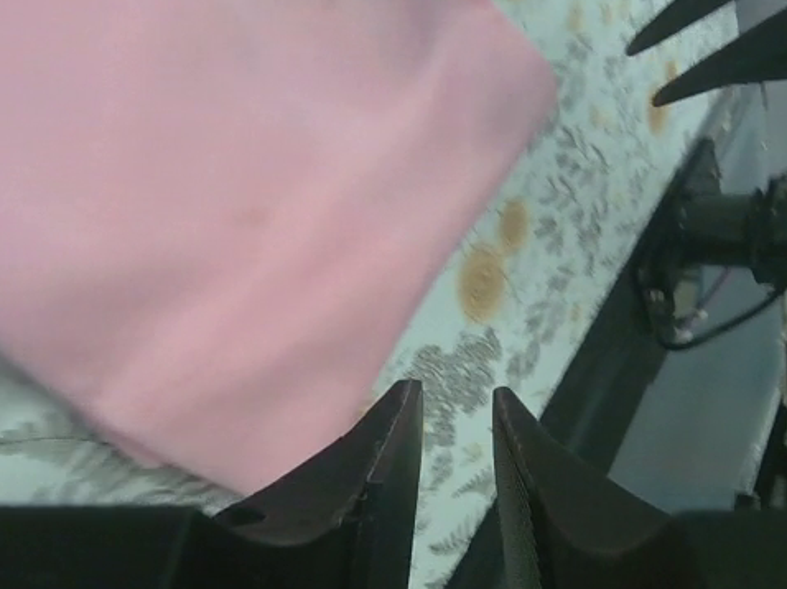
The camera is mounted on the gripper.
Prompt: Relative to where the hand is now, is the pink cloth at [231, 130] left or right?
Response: left

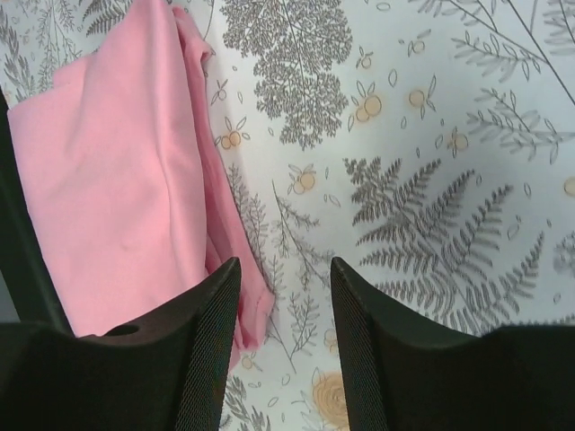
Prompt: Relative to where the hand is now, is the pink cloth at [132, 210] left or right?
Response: left

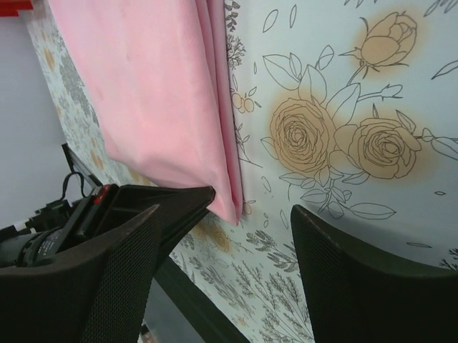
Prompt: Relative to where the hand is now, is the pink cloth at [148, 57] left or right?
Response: left

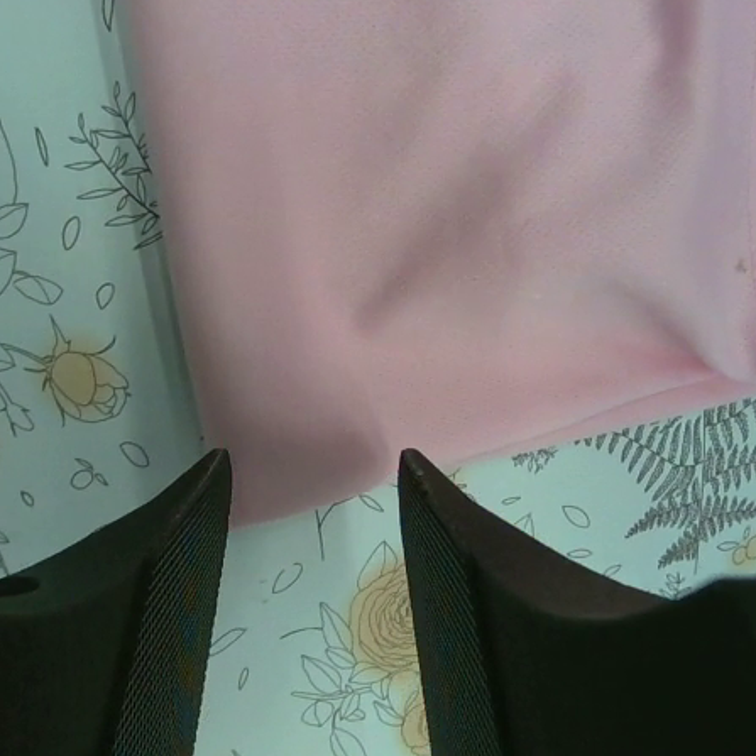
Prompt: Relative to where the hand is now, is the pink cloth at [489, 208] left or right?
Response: right

